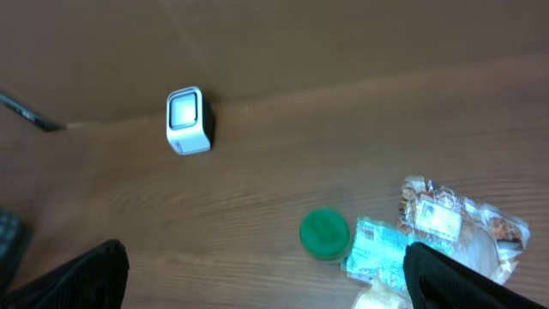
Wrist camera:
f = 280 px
How far should the hand move laterally to line up with the green packet near 374,261, in cm? Answer in a sentence.
Measured sideways from the fingers, the position of the green packet near 374,261 is 13.1 cm right.
How far should the hand move laterally to line up with the green-lidded jar near 324,233, in cm? Answer in a sentence.
Measured sideways from the fingers, the position of the green-lidded jar near 324,233 is 6.8 cm right.
Please report the distance between the lens and the green-lidded jar near 324,233. Measure in cm. Answer in a sentence.
The estimated depth of the green-lidded jar near 324,233 from the camera is 36.6 cm.
Would a 10 cm advance of the TCP along its approach vector fall short of the green packet near 374,261?
yes
